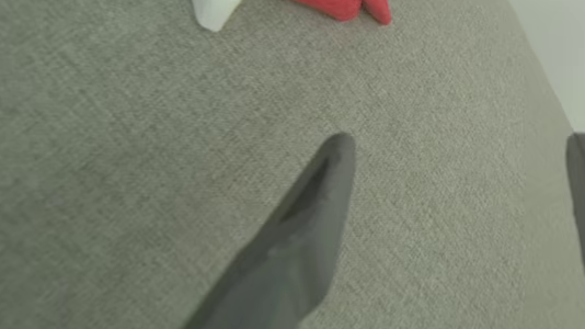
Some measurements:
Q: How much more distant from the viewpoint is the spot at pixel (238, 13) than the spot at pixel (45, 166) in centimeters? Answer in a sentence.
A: The spot at pixel (238, 13) is more remote from the camera than the spot at pixel (45, 166) by 3.5 centimeters.
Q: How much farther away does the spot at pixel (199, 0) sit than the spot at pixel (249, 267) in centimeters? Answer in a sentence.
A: The distance from the camera to the spot at pixel (199, 0) minus the distance to the spot at pixel (249, 267) comes out to 7.8 centimeters.
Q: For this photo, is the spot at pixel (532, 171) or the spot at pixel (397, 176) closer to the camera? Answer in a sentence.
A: Weighing the spot at pixel (532, 171) against the spot at pixel (397, 176) for camera distance, the nearer is the spot at pixel (397, 176).
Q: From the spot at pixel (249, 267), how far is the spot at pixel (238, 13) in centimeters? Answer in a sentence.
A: The 3D distance between the spot at pixel (249, 267) and the spot at pixel (238, 13) comes to 11.2 centimeters.
